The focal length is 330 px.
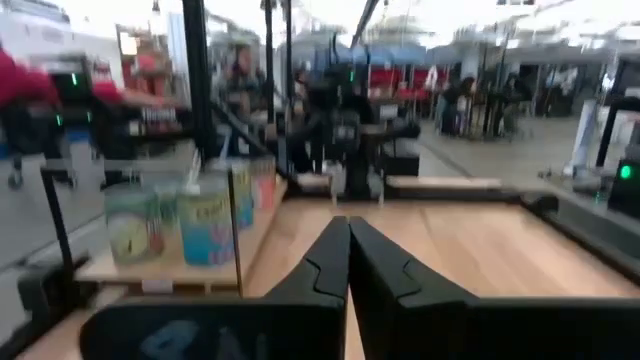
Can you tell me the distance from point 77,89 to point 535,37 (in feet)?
20.28

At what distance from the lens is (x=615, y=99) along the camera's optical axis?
139.86 inches

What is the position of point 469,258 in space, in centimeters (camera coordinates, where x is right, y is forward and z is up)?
(23.4, 50.1, -12.5)

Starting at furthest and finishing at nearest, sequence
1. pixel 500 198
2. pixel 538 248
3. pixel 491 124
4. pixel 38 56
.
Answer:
pixel 491 124 → pixel 38 56 → pixel 500 198 → pixel 538 248

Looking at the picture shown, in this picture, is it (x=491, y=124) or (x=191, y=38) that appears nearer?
(x=191, y=38)

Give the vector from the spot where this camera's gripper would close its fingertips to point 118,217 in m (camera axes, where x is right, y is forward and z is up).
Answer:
(-0.251, 0.275, -0.029)

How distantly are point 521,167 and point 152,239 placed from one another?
5.00 metres

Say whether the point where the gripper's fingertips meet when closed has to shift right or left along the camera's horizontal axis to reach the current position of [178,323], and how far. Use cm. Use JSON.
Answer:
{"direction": "left", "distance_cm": 2.5}

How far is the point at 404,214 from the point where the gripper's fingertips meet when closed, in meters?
0.59

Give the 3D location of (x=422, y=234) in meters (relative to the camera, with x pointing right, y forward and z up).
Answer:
(0.188, 0.588, -0.102)

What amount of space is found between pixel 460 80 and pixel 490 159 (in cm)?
150.6

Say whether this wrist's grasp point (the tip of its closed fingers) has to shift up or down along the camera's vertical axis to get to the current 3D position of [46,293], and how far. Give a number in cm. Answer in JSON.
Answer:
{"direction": "down", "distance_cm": 11.1}

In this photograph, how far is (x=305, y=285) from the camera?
6.1 centimetres

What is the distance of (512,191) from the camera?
75.9 cm

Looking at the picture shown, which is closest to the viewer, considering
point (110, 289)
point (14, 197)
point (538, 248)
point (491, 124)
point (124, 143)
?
point (110, 289)

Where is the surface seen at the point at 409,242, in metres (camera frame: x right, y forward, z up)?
(0.156, 0.558, -0.111)

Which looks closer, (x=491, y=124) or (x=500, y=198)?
(x=500, y=198)

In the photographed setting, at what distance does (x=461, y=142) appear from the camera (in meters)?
5.91

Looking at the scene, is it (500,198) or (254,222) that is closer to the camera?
(254,222)

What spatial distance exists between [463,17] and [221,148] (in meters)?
5.66

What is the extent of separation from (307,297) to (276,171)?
0.71 meters

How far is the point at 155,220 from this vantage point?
413 mm

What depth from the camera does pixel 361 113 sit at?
693 millimetres

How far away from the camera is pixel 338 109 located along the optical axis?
0.63m

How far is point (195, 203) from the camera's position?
37.3 cm

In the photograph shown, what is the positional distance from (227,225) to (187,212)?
0.05 meters

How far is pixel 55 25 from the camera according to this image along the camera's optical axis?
367.9 cm
